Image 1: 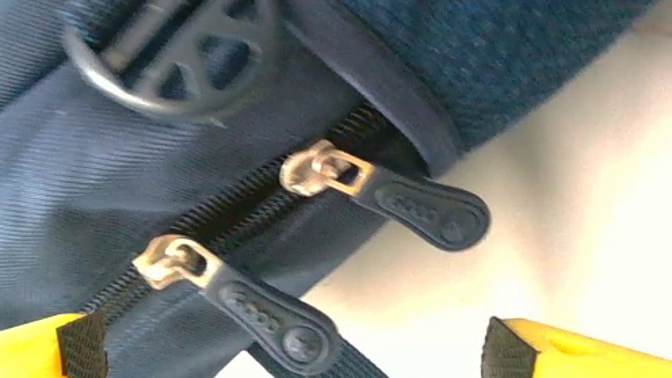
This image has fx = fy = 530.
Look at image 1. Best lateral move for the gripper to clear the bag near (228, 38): right.
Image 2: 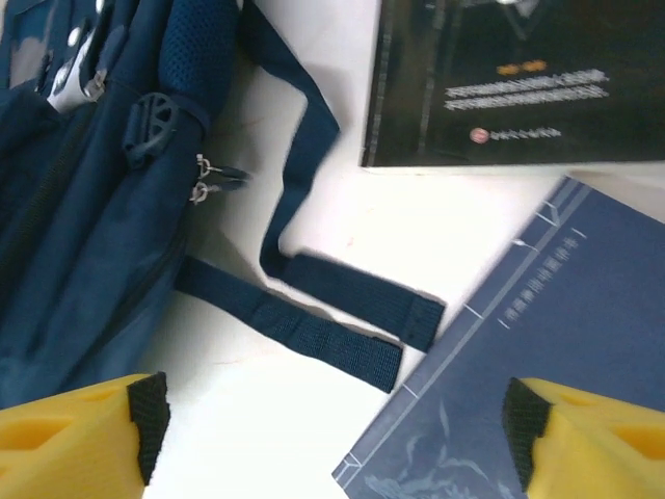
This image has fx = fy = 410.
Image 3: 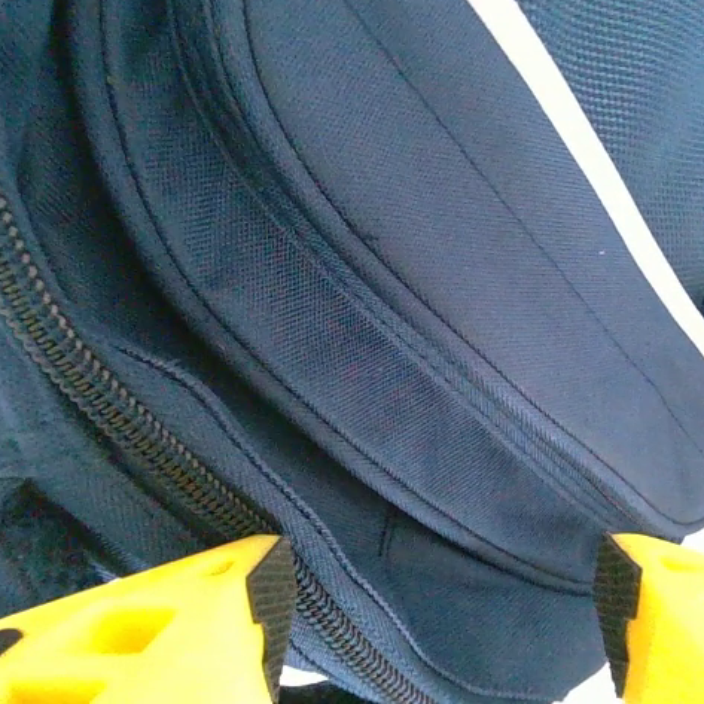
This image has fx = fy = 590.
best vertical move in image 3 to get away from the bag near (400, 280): down
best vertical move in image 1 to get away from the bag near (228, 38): down
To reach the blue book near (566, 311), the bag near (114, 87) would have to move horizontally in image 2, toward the right.
